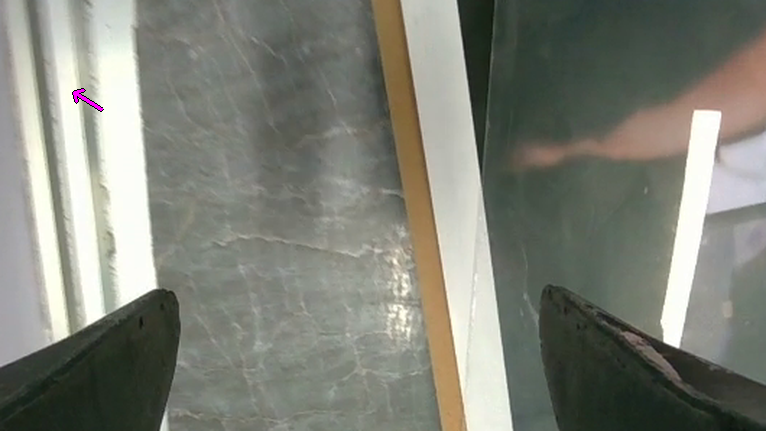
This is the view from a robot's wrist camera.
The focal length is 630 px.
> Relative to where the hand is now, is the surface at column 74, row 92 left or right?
left
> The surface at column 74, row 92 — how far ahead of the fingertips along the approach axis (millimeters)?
111 mm
